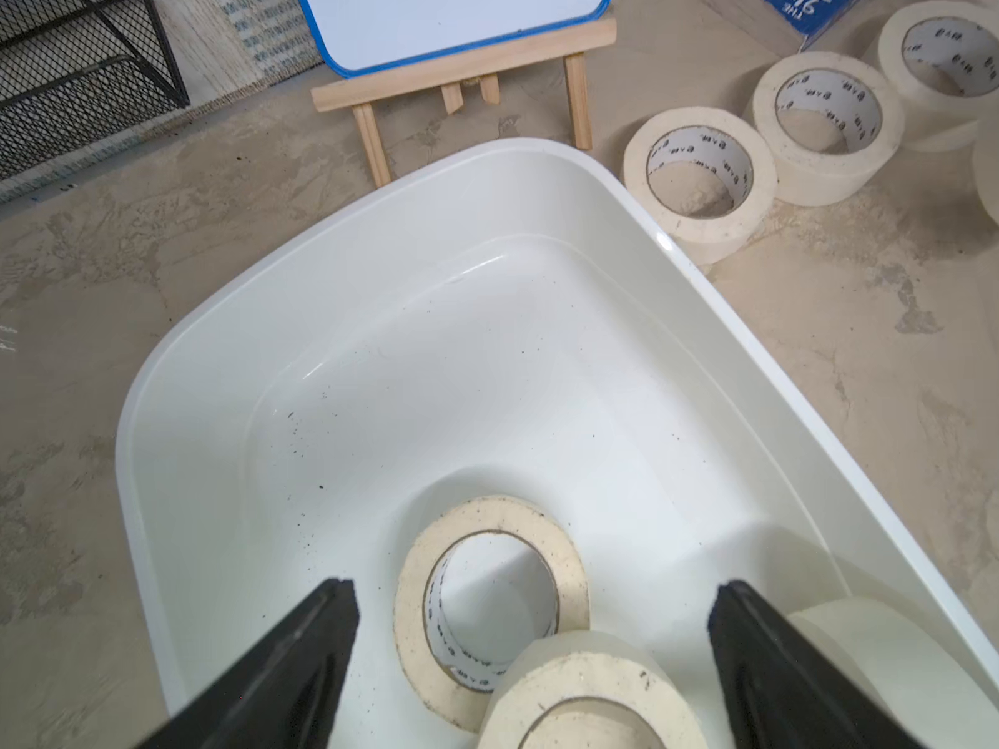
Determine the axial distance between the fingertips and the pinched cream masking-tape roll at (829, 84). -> 342 millimetres
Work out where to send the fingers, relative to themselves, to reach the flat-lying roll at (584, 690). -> right by 21 millimetres, down by 134 millimetres, forward by 51 millimetres
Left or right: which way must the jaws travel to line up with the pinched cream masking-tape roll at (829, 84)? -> right
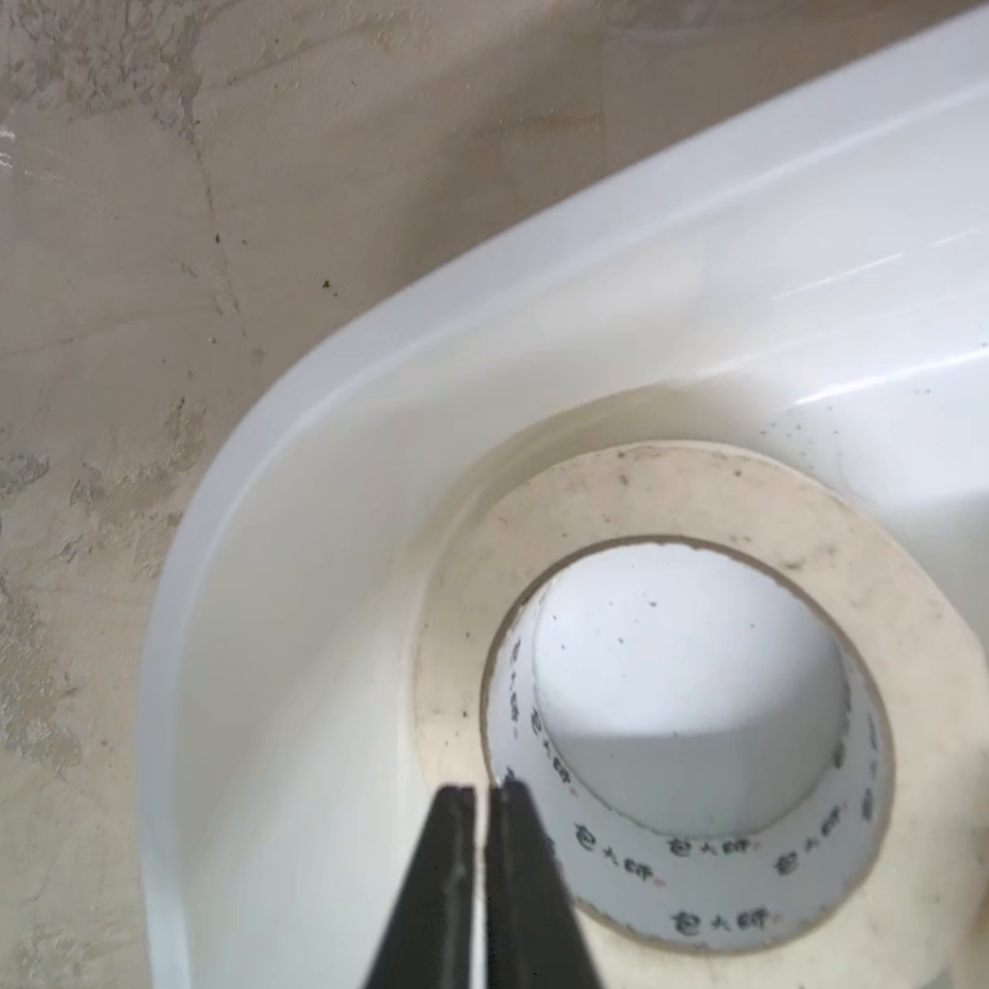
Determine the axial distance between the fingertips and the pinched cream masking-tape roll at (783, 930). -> 9 millimetres
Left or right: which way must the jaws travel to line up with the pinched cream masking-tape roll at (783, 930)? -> right
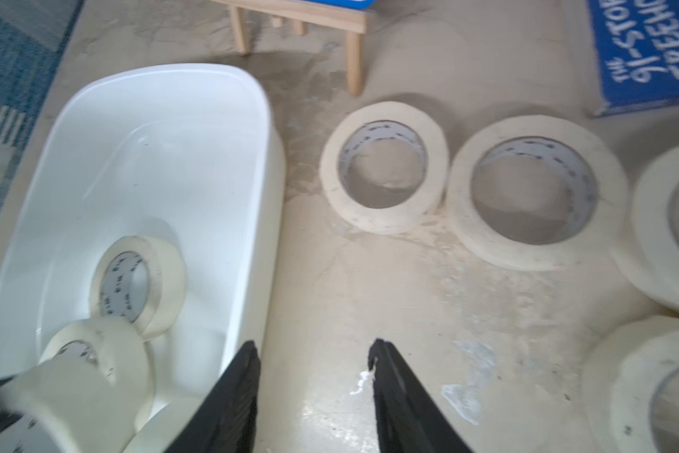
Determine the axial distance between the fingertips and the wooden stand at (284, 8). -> 263 millimetres
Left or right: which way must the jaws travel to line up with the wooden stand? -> left
